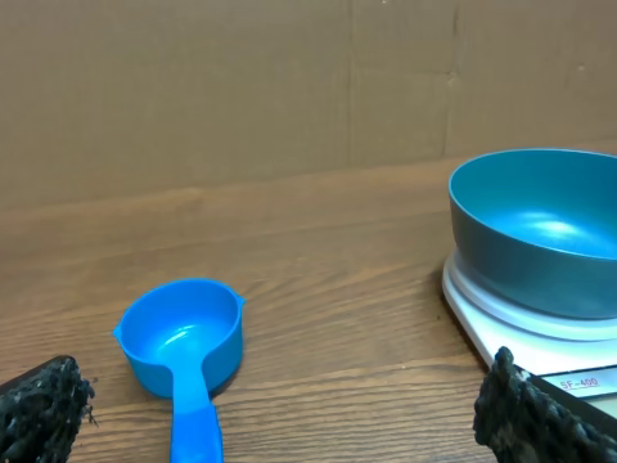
<question>To keep a napkin apart from the blue bowl @ (575, 220), which side of the photo, left or right, should it be placed on?</question>
<answer>left</answer>
<question>To tow the handle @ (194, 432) closer to the centre of the photo, which side of it should the rope be tied to, left or right?</question>
<answer>right</answer>
<question>If the photo were rotated a quarter turn clockwise, would the handle end up nearer the top or bottom?</question>
<answer>top</answer>
